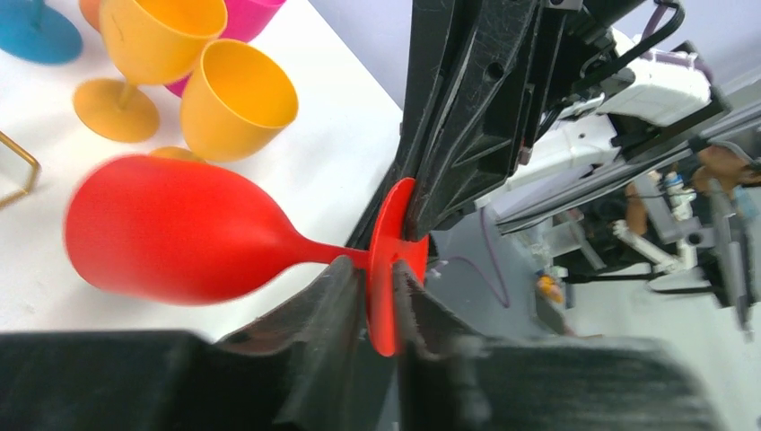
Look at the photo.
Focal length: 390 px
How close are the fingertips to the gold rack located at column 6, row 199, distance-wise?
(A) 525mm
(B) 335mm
(B)
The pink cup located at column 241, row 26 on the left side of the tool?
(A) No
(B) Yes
(B)
